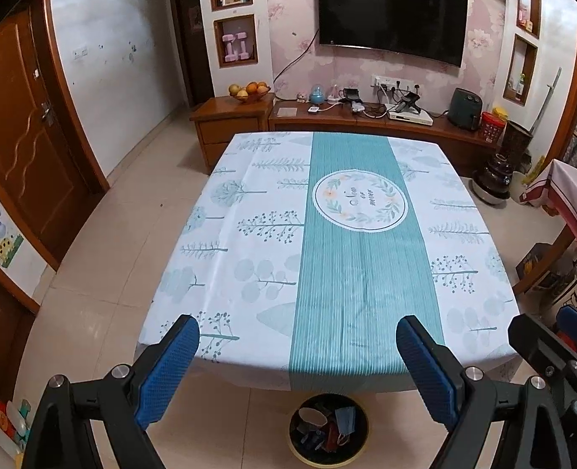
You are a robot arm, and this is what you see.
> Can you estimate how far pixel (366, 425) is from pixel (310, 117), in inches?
Roughly 64.6 inches.
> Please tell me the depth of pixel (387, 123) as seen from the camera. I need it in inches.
58.5 inches, roughly.
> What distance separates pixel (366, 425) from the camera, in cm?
The camera is 54.5 centimeters from pixel (366, 425).
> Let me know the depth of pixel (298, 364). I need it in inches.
Around 12.3 inches.
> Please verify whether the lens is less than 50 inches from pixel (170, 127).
No.
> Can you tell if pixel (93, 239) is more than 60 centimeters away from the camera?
Yes.
